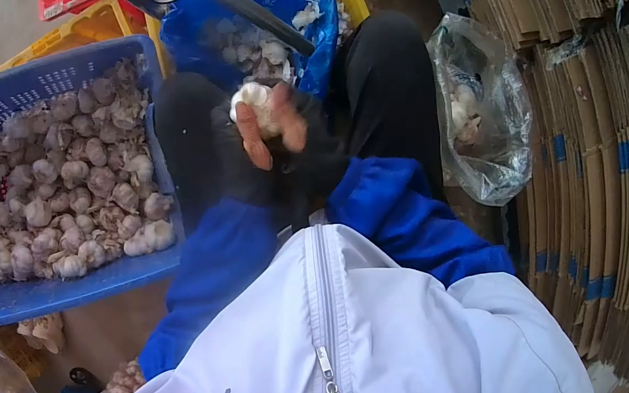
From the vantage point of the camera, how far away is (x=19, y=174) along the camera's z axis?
0.509 metres

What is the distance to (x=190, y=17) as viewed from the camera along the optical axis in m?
0.462

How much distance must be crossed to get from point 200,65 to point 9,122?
42.2cm

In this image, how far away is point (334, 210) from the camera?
362 mm

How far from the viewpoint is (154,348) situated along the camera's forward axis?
0.321 m

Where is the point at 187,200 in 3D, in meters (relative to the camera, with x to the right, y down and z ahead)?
(-0.173, 0.006, 0.442)

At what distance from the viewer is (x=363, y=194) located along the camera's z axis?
0.346 metres

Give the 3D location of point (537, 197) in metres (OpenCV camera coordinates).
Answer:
(0.533, 0.007, 0.669)

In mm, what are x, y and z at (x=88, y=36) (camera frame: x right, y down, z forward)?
(-482, -365, 570)

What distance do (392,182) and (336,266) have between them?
124mm

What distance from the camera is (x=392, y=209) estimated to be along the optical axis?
0.352 meters

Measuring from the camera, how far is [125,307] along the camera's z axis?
96.1 cm

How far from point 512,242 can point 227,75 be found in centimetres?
81.8

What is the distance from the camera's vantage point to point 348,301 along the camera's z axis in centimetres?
24.2

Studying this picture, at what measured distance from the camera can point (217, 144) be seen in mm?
336
